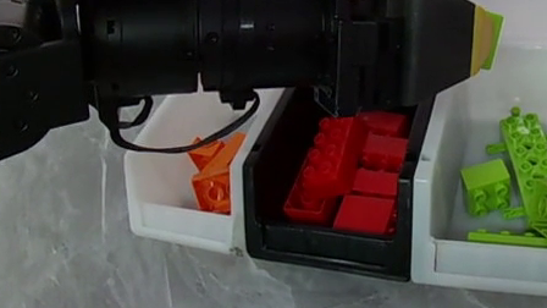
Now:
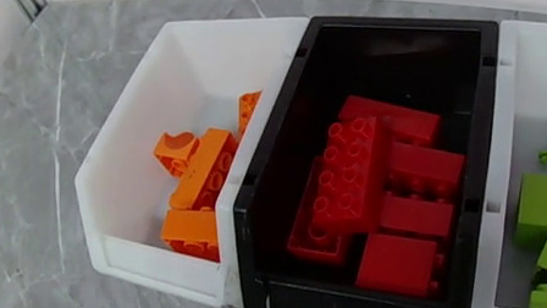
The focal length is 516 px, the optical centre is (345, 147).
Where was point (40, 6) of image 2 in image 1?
hidden
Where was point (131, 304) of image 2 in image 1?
[158, 264]
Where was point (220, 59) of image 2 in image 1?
hidden
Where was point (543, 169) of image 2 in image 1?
[489, 157]
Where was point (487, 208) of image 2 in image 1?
[422, 158]
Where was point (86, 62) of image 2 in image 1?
hidden
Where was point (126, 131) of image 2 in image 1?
[166, 126]
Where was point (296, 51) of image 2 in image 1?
hidden
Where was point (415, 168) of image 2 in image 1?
[383, 150]
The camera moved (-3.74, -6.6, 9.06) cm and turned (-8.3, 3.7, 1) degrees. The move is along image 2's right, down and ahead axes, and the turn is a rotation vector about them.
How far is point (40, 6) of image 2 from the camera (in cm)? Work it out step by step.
Same point in image 1: hidden, so can't triangulate
Depth ≈ 66.7 cm
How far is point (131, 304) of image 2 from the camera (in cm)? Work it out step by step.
Same point in image 1: (158, 264)
Lens distortion: too large to triangulate
Depth ≈ 32.0 cm
